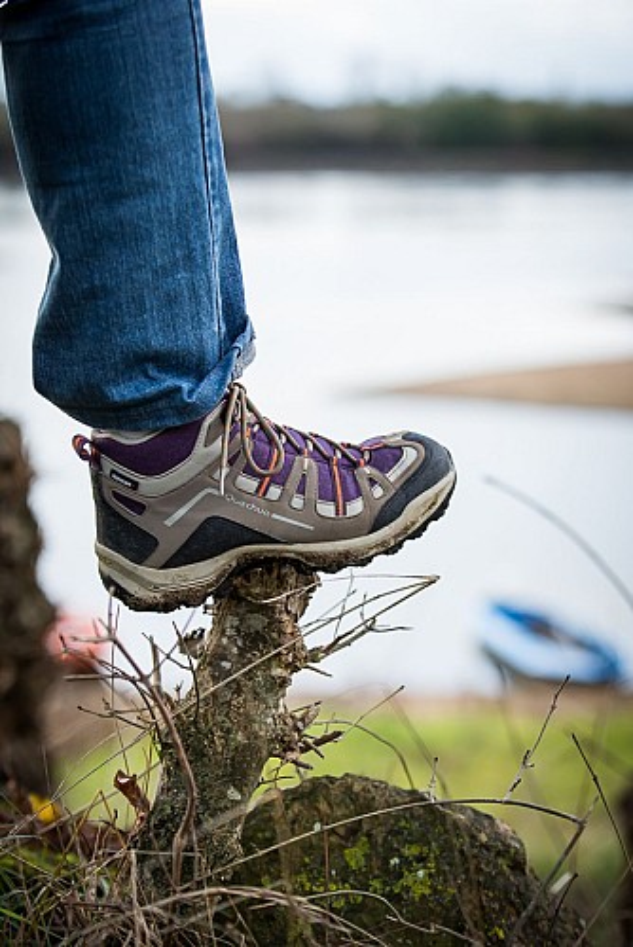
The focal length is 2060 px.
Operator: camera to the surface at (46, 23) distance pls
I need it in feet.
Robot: Maybe 4.7 feet.
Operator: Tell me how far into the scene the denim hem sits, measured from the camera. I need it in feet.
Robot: 5.0 feet or so.
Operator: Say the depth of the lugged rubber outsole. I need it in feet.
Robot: About 5.3 feet from the camera.
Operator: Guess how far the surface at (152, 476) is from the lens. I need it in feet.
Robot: I'd say 5.2 feet.
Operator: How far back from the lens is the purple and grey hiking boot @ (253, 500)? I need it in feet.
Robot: About 5.3 feet from the camera.
